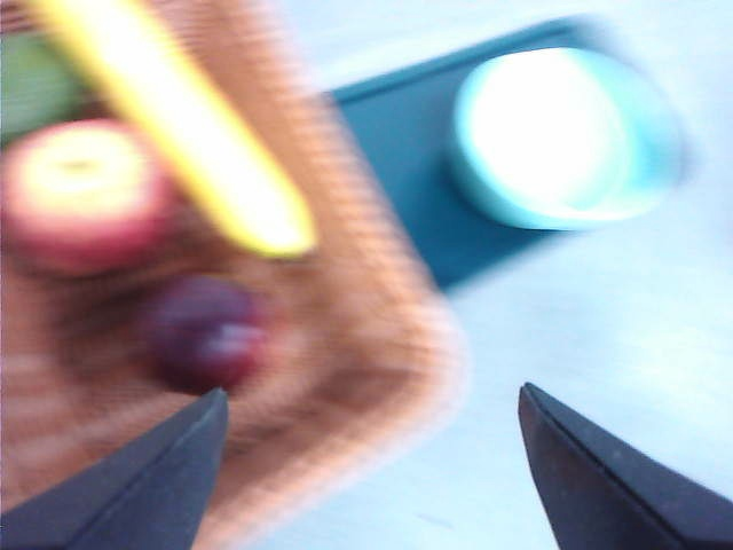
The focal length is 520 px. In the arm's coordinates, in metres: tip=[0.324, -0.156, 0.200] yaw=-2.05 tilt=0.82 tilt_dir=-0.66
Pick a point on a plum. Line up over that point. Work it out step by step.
Plum: pixel (207, 332)
Spot straight below the gripper: (328, 456)
Error right in the image: about -0.054 m
Error up in the image: about 0.048 m
Image right, in the arm's axes = (cos(yaw), sin(yaw)) = (cos(-2.05), sin(-2.05)) = (-0.461, -0.887)
Image up, in the arm's axes = (-sin(yaw), cos(yaw)) = (0.887, -0.461)
Move = error right * image right + error up * image up = -0.054 * (-0.461, -0.887) + 0.048 * (0.887, -0.461) = (0.067, 0.026) m
New position = tip + move = (0.324, -0.156) + (0.067, 0.026) = (0.391, -0.130) m
Length of the move = sqrt(0.067^2 + 0.026^2) = 0.072 m
Lined up before moving (within 0.02 m)? 0.072 >= 0.02, so no
